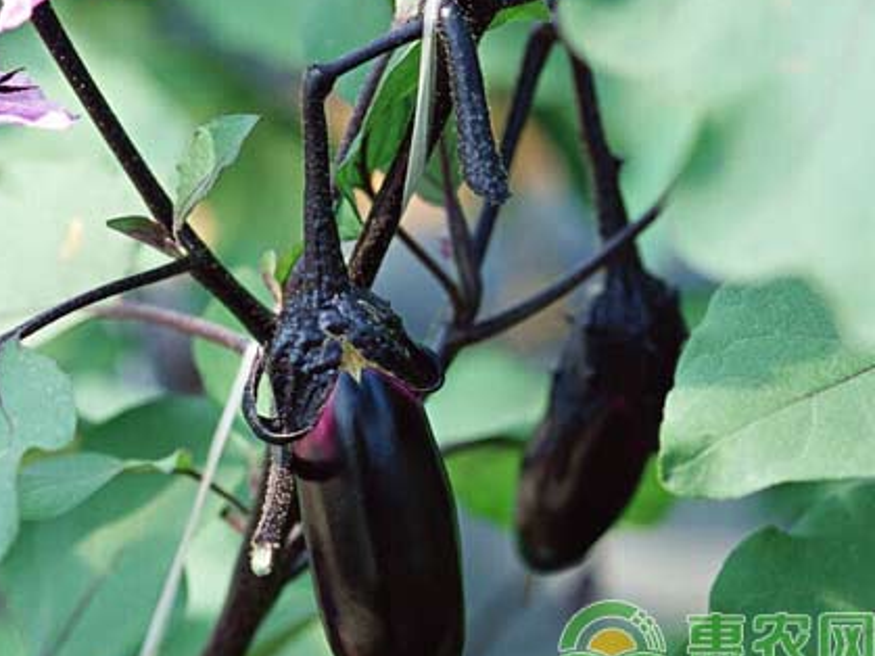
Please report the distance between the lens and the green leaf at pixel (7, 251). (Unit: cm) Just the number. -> 67.9
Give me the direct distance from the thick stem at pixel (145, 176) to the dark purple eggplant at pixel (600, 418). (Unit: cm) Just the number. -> 17.0
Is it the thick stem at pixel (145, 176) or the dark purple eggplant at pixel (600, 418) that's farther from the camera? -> dark purple eggplant
